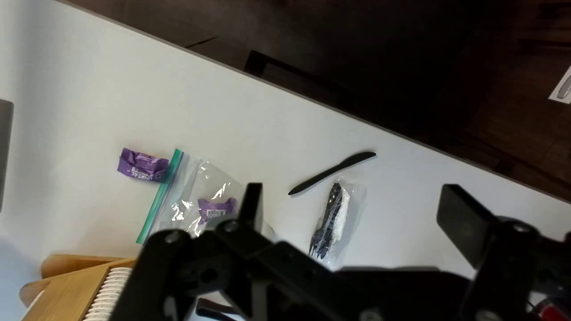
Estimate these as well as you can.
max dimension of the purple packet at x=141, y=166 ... 71 mm
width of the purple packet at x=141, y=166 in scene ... 41 mm
